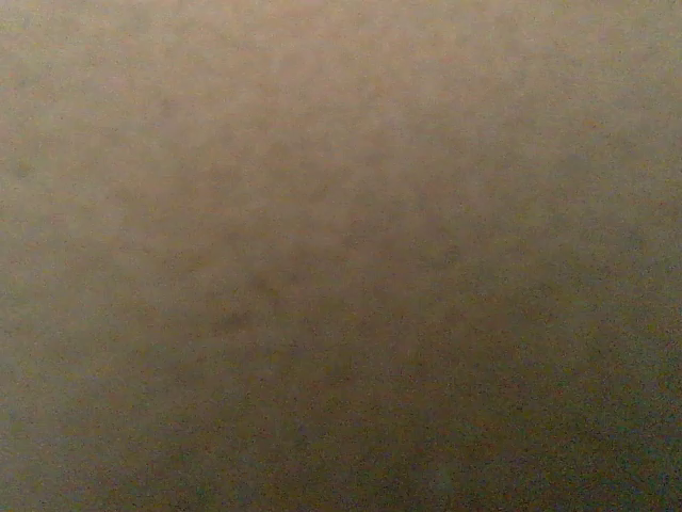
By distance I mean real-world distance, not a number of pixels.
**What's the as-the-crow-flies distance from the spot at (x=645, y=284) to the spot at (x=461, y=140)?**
About 1.6 cm.

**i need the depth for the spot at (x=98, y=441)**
Depth: 2.4 cm.

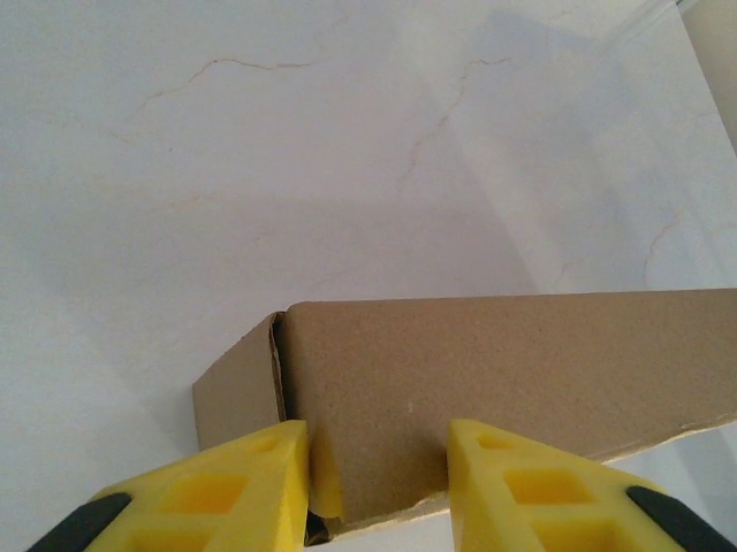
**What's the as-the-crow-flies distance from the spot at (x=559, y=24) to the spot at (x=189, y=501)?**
About 60.9 cm.

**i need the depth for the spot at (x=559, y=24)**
Depth: 52.0 cm.

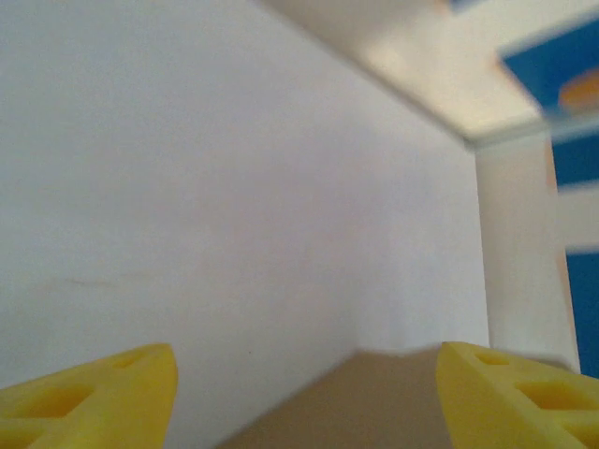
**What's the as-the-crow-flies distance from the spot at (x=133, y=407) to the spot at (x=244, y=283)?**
About 24.5 cm.

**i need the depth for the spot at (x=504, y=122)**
Depth: 69.9 cm.

